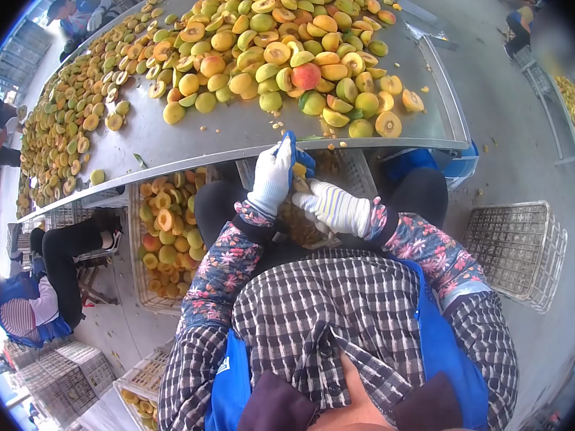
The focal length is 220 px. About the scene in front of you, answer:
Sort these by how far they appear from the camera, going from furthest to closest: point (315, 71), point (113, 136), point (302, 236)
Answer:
point (302, 236) > point (113, 136) > point (315, 71)

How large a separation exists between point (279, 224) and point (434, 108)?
551 millimetres

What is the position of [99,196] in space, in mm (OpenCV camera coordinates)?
(-882, -98, 748)

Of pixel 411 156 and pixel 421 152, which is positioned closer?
pixel 421 152

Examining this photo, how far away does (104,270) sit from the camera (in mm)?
926

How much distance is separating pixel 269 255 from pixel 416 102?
0.521 metres

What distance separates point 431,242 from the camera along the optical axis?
0.282 m

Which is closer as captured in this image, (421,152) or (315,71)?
(315,71)

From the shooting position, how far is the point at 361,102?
17.45 inches

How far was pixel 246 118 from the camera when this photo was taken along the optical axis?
0.503m

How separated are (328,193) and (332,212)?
1.19 inches

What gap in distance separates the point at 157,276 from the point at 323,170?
785 mm

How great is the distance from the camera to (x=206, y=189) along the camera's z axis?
0.431 meters

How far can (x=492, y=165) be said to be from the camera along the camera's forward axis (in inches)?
32.72

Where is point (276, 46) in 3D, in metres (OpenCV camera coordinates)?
(-0.026, -0.415, 0.424)

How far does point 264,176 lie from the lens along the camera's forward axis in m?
0.356

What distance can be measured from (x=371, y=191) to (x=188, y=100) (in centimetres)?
57.4

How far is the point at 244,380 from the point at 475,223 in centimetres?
113.8

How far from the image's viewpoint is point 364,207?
311mm

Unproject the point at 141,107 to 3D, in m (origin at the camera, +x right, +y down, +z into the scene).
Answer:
(-0.461, -0.348, 0.524)

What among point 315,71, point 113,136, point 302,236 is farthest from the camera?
point 302,236

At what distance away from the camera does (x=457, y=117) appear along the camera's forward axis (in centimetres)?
43.3
